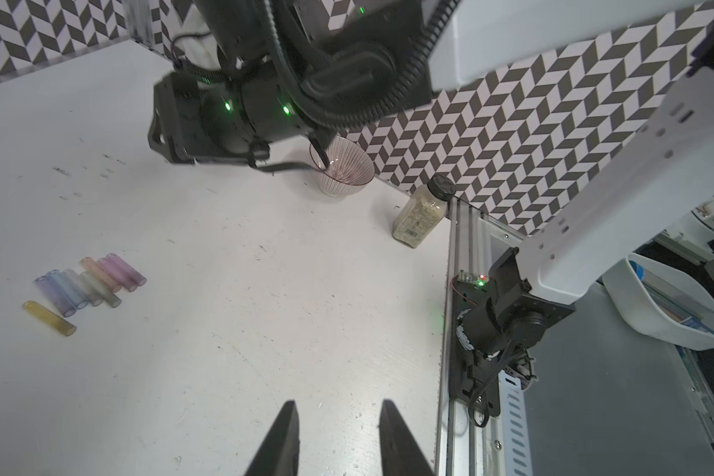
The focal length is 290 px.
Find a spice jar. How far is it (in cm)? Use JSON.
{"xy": [426, 209], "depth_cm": 45.6}
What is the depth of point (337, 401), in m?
0.326
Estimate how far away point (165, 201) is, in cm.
39.1
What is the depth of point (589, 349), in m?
0.509
